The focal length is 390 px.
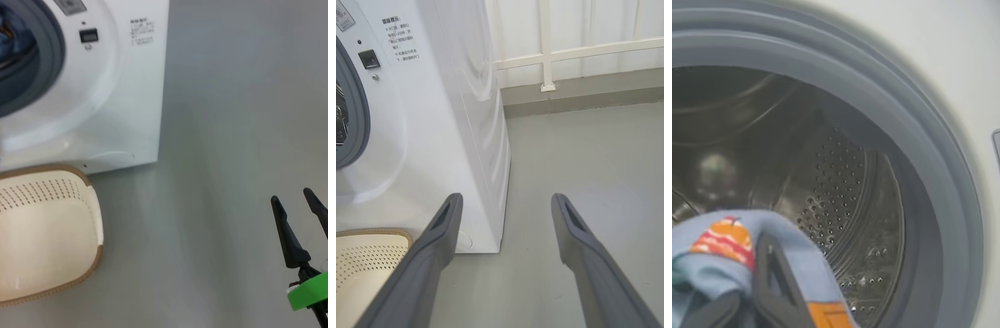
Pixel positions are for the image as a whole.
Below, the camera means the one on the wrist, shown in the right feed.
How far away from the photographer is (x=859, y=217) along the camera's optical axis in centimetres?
55.9

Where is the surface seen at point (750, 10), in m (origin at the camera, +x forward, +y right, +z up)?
(0.178, -0.039, 0.071)

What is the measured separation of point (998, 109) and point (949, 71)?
39 mm

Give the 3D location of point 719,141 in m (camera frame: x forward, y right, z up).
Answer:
(0.474, -0.144, 0.028)

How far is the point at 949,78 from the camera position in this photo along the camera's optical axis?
0.220 metres

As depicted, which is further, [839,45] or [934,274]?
[934,274]

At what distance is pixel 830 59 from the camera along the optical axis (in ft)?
0.636

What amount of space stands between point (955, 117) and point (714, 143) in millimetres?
324

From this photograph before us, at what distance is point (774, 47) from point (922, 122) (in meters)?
0.090

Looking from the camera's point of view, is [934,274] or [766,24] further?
[934,274]

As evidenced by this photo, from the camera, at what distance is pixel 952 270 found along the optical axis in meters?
0.258

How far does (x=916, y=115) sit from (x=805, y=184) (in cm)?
34.6

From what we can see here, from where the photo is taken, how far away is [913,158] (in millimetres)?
229

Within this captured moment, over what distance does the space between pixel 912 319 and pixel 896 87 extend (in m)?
0.169

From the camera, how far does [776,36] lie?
186 mm

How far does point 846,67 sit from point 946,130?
6.9 centimetres

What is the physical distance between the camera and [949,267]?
25.7cm

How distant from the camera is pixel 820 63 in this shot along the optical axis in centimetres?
19.3

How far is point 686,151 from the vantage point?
46.9 centimetres

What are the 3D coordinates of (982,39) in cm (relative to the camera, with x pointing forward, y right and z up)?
(21.7, 7.2, 6.3)
